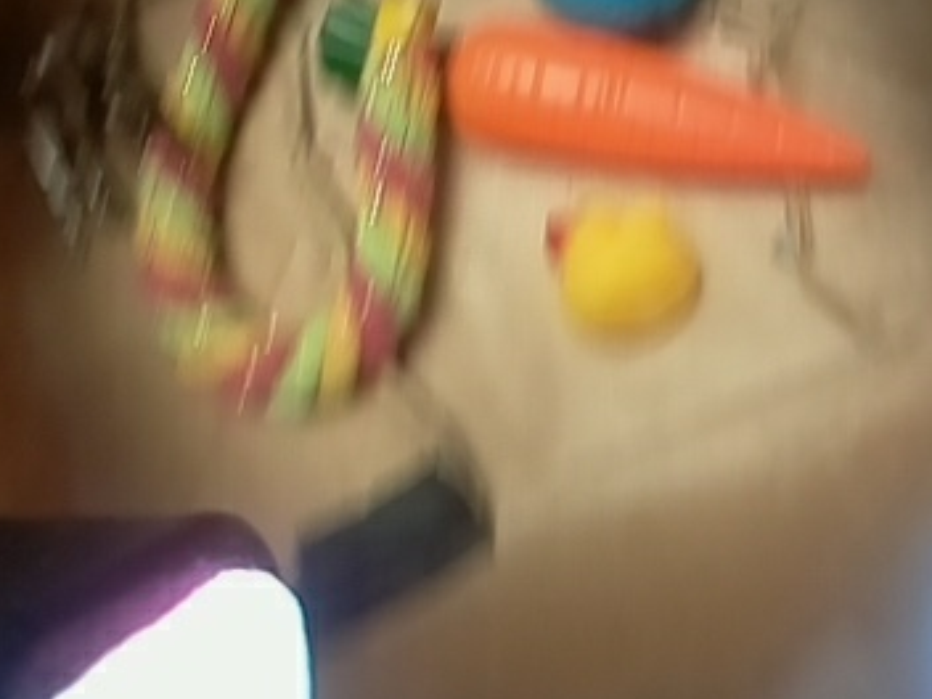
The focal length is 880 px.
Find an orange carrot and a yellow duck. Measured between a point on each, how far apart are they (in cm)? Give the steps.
Orange carrot: pixel (538, 88), depth ~ 19.6 cm
Yellow duck: pixel (626, 260), depth ~ 19.6 cm
Offset across the image ~ 4.3 cm
Depth offset = 19.6 - 19.6 = 0.0 cm
Straight-line distance = sqrt(offset across the image**2 + depth offset**2) = sqrt(4.3**2 + 0.0**2) = 4.3 cm
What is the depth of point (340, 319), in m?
0.212
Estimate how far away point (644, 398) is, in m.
0.211
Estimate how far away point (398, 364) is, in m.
0.219
